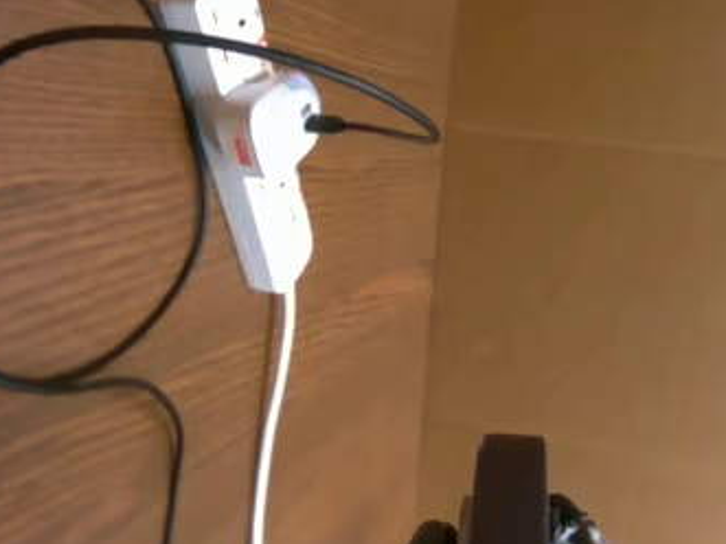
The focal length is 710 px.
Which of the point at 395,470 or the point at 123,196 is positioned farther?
the point at 395,470

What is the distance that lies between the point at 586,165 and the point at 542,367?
0.260 metres

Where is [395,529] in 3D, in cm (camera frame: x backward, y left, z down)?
(-92.7, -4.4, 34.0)

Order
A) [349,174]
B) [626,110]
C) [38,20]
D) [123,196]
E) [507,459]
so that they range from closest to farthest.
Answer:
[507,459], [38,20], [123,196], [349,174], [626,110]

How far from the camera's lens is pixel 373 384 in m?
0.780

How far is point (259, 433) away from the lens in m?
0.567

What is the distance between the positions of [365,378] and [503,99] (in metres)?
0.374

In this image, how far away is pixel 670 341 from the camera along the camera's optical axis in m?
0.820

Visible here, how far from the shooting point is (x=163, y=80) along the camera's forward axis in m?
0.420

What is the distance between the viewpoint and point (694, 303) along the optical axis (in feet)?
2.624

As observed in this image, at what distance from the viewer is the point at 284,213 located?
1.655ft

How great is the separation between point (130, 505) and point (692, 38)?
0.711 m

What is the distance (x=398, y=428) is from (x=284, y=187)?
0.467 meters

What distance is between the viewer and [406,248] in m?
0.820

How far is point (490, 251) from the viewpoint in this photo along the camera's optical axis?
0.895 meters

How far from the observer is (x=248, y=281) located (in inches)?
20.59

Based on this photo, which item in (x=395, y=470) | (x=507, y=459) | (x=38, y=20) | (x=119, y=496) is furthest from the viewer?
(x=395, y=470)

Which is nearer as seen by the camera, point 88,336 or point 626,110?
point 88,336

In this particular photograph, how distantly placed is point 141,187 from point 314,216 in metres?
0.208

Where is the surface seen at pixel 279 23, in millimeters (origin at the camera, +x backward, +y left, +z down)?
(-521, 56, -174)

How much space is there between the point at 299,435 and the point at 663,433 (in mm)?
480

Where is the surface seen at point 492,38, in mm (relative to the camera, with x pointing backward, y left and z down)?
(-847, -156, -278)

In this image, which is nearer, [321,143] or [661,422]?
[321,143]
